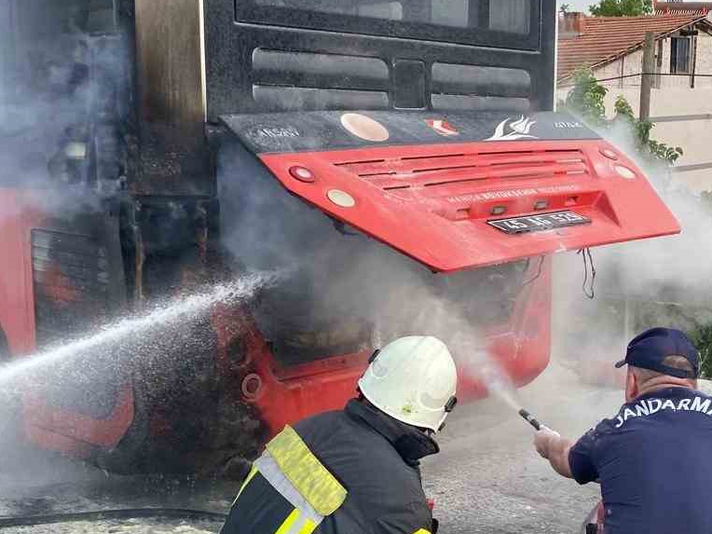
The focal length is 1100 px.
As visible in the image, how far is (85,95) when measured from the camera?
14.5ft

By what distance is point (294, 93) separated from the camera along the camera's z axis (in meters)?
4.60

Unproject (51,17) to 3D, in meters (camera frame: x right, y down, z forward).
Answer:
(-1.21, -0.99, 4.54)

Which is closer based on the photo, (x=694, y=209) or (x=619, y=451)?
(x=619, y=451)

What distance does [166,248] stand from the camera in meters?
4.27

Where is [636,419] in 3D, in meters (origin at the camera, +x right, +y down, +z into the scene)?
(0.76, 0.41, 2.93)

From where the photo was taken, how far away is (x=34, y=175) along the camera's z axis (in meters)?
4.75

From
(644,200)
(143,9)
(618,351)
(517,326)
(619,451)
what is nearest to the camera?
(619,451)

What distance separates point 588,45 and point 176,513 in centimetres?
2555

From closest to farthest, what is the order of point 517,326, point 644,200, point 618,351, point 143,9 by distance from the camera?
point 143,9
point 644,200
point 517,326
point 618,351

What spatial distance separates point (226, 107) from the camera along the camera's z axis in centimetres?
436

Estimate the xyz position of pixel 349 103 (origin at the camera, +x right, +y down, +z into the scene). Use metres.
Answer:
(-0.02, -0.71, 4.83)

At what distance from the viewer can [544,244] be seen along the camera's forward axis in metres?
4.07

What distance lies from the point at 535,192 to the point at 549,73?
169 centimetres

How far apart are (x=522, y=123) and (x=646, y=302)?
89.7 inches

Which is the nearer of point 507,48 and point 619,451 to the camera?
point 619,451

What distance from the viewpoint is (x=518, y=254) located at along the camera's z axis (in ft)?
12.8

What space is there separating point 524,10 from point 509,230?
2026 mm

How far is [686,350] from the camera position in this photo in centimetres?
304

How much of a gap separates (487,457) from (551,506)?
807 mm

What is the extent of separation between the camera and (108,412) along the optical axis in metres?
4.52

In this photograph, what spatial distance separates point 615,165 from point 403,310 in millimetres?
1199

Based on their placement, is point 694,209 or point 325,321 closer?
point 325,321
